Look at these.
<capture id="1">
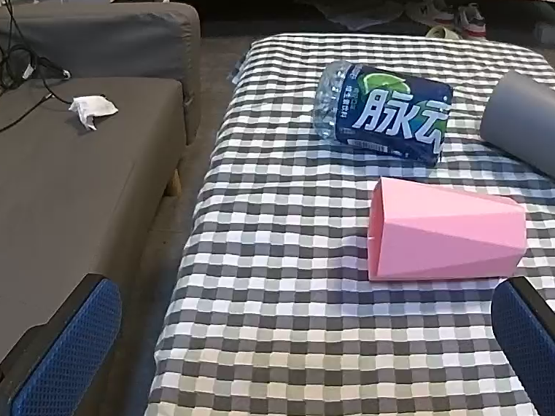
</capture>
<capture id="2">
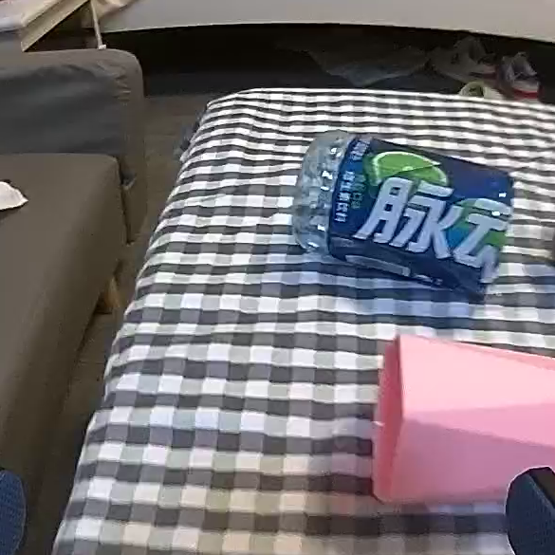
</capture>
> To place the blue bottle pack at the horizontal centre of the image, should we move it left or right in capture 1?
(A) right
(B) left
(B) left
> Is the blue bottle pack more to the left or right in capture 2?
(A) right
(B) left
(A) right
